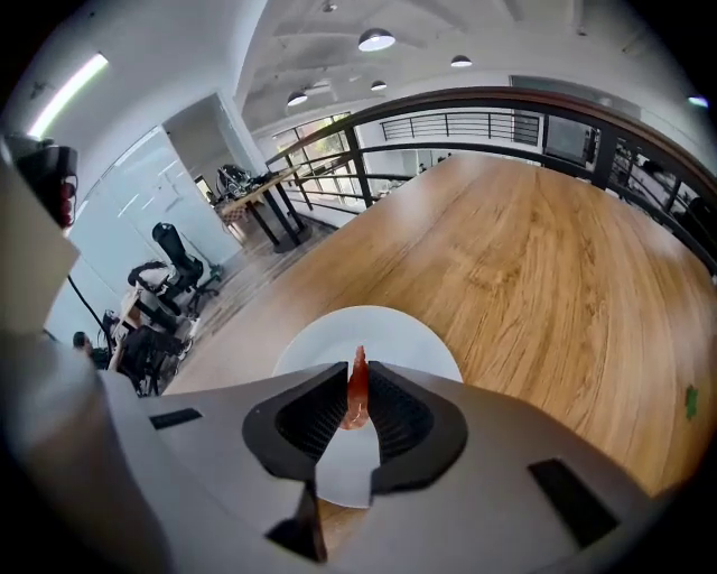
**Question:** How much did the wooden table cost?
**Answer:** Can't tell from the photo.

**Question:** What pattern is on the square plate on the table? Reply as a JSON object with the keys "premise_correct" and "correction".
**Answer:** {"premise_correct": false, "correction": "The plate is round, not square, and no pattern can be seen on it."}

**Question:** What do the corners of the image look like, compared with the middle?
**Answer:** Dark, almost black.

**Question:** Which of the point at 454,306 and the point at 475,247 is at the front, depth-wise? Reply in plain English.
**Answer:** Of the point at 454,306 and the point at 475,247, nearest the camera position is the point at 454,306.

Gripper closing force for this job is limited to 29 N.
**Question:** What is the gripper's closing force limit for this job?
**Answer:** 29 N

